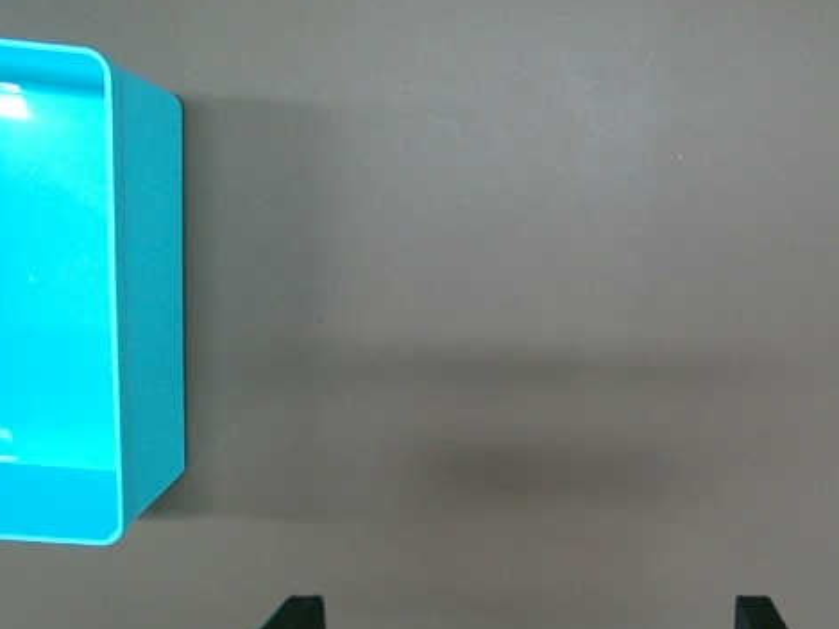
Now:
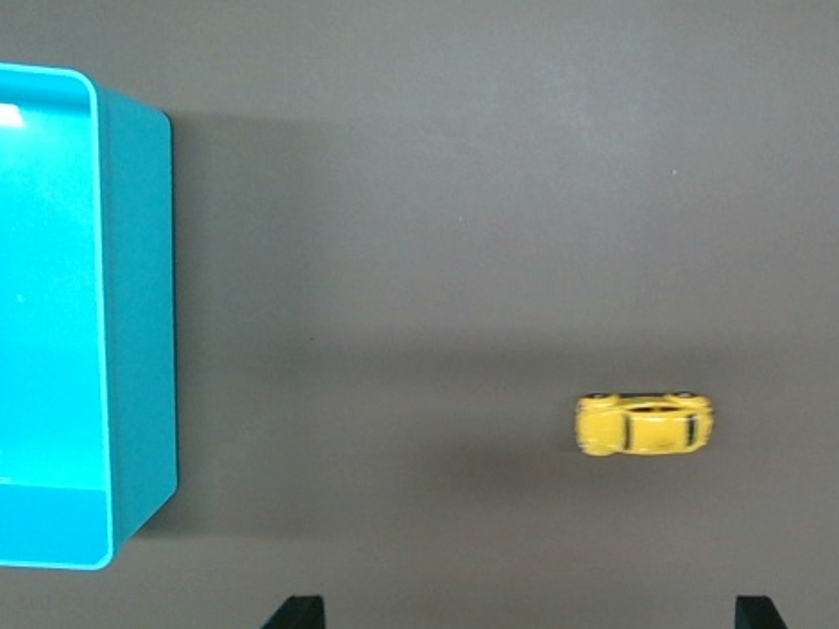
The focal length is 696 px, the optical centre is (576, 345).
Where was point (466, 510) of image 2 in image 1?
[471, 494]
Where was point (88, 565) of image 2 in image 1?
[97, 541]
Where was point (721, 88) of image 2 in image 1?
[729, 74]
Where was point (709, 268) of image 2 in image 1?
[715, 255]
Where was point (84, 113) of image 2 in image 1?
[99, 94]
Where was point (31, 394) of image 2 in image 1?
[42, 374]
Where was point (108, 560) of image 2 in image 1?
[117, 536]
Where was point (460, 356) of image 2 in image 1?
[467, 340]
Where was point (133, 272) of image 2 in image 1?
[144, 253]
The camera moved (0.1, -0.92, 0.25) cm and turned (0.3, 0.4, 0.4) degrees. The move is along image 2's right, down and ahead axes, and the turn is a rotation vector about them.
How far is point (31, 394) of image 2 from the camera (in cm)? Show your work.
Match in image 1: (42, 374)
Lens distortion: small
Corrected for the turn = (42, 374) rotated by (-0.3, -0.4, -0.4) degrees = (34, 382)
Disparity in y = 382 − 394 = -12 px
Pixels from centre = 382 − 345 = 37 px
Depth = (focal length × move down − pixels from centre × move ahead) / disparity = (696 × (-0.92) − 37 × 0.25) / (-12) = (-640.32 − 9.25) / (-12) = -649.57 / (-12) = 54.1 cm
